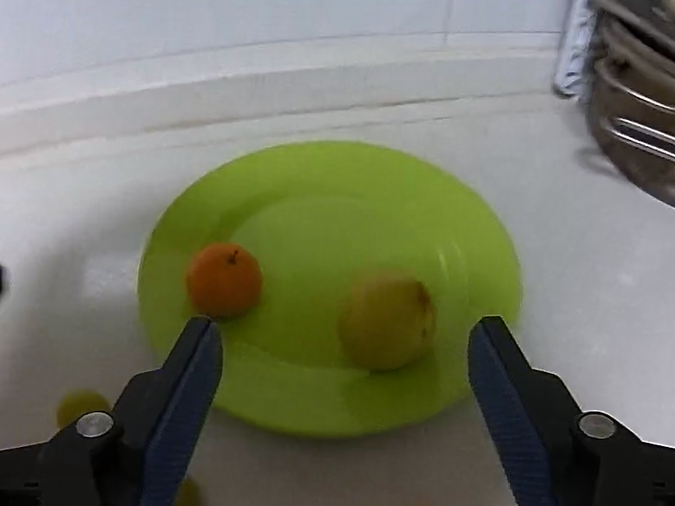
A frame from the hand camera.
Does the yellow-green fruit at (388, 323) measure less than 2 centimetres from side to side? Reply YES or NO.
NO.
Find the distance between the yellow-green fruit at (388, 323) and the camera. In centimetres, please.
22 centimetres.
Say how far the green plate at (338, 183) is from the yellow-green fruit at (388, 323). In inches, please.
6 inches.
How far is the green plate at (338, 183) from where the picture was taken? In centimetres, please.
35 centimetres.
